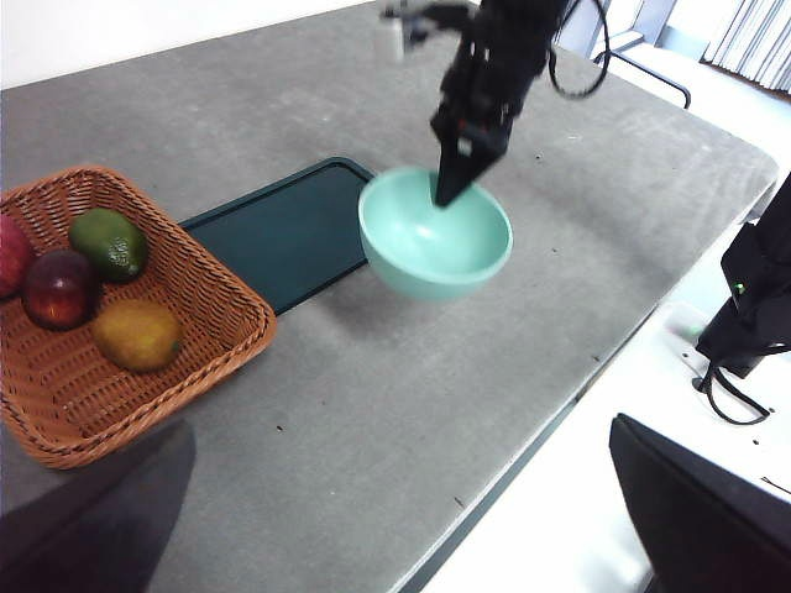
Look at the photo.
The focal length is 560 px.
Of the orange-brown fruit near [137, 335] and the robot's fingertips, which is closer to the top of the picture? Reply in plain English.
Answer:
The orange-brown fruit near [137, 335] is closer to the top edge than the robot's fingertips.
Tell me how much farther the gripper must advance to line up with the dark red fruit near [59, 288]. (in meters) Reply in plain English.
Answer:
0.327m forward.
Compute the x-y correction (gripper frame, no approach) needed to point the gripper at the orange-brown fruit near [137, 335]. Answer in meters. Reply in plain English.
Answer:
It's 0.211m left and 0.113m down.
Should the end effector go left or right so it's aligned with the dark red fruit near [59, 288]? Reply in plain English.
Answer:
Left, I think.
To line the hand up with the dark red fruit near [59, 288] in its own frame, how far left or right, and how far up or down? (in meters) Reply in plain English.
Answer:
Shift 0.281m left and 0.083m down.
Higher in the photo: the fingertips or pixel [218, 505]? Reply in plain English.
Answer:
The fingertips are higher in the photo.
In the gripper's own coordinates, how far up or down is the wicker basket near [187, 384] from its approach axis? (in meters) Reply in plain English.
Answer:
Move 0.134m down.
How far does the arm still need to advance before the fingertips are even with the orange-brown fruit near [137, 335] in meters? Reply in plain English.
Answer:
The orange-brown fruit near [137, 335] is 0.301m ahead.
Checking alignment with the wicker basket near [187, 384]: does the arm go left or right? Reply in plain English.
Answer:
Easy: left.
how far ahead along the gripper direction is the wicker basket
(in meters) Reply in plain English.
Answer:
The wicker basket is 0.260m ahead.
